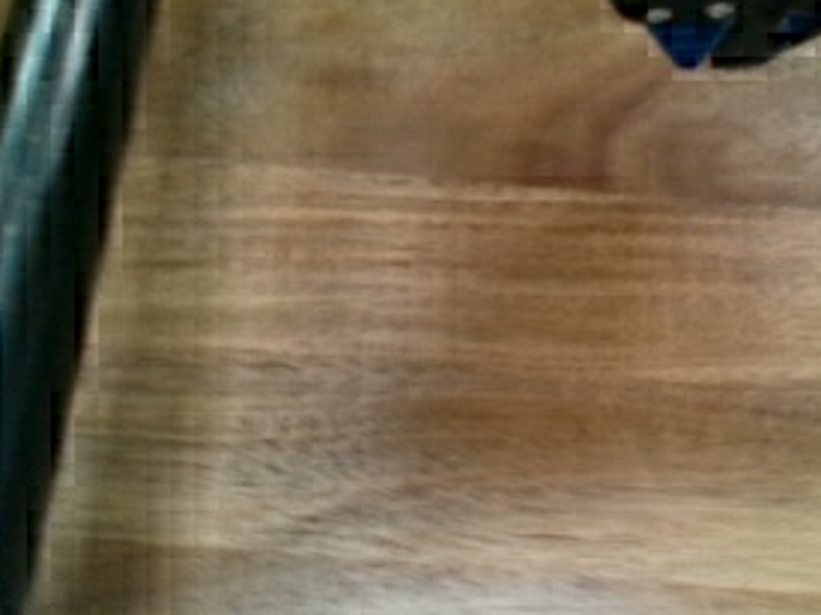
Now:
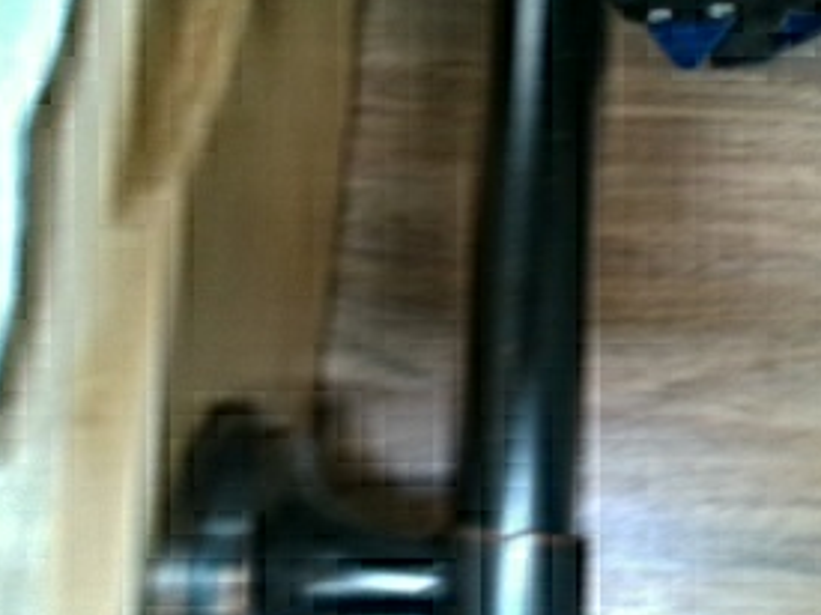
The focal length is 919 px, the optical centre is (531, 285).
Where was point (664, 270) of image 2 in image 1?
[308, 387]
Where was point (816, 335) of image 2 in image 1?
[473, 455]
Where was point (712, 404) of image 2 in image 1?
[352, 538]
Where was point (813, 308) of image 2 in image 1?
[471, 425]
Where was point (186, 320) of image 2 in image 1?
out of view
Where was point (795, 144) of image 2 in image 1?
[458, 248]
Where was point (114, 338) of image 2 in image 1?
out of view
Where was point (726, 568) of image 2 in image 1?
out of view
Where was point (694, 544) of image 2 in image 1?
out of view
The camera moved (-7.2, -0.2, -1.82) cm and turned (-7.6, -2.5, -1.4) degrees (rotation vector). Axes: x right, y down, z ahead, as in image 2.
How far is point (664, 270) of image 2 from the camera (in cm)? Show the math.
In image 1: (308, 387)
Lens distortion: small
Without the rotation = (308, 387) rotated by (7.6, 2.5, 1.4) degrees = (350, 259)
Parallax in x = 350 - 664 = -314 px
Pixels from centre = 350 - 531 = -181 px
Depth = (focal length * move right - pixels from centre * move ahead) / parallax = (919 * (-7.2) - (-181) * (-1.82)) / (-314) = (-6616.8 - 329.42) / (-314) = -6946.22 / (-314) = 22.1 cm
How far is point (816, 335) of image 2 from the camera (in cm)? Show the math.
In image 1: (473, 455)
Lens distortion: small
Without the rotation = (473, 455) rotated by (7.6, 2.5, 1.4) degrees = (511, 330)
Parallax in x = 511 - 816 = -305 px
Pixels from centre = 511 - 531 = -20 px
Depth = (focal length * move right - pixels from centre * move ahead) / parallax = (919 * (-7.2) - (-20) * (-1.82)) / (-305) = (-6616.8 - 36.4) / (-305) = -6653.2 / (-305) = 21.8 cm
